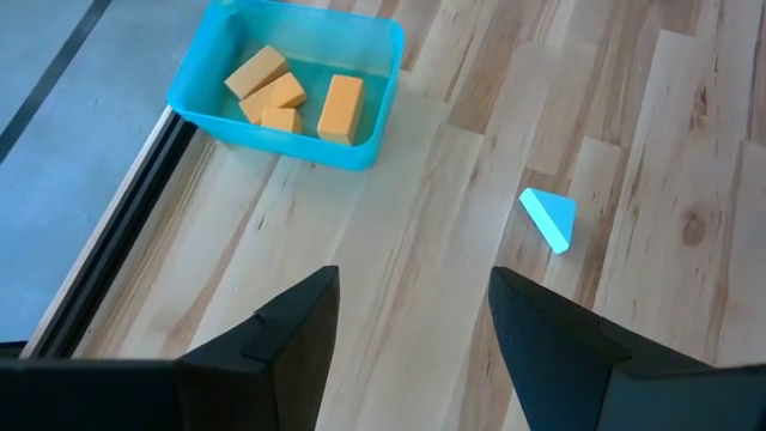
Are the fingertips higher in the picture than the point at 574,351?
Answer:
Yes.
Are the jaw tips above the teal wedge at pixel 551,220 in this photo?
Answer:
No.
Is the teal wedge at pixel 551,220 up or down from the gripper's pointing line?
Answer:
Move the gripper down.
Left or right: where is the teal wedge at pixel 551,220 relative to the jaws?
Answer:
The teal wedge at pixel 551,220? right.
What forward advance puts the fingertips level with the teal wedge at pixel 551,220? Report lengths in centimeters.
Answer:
About 20.2 centimeters along the axis.
